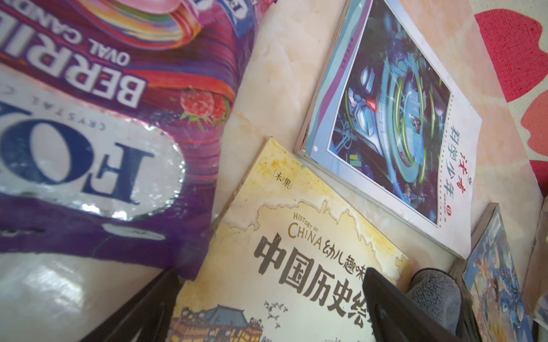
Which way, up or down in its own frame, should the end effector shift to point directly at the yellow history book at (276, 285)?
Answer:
Shift down.
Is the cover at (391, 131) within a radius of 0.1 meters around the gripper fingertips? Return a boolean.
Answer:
false
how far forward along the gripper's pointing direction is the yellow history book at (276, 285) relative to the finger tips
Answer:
About 0.6 inches along the axis.
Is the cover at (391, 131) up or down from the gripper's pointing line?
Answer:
Move the gripper up.
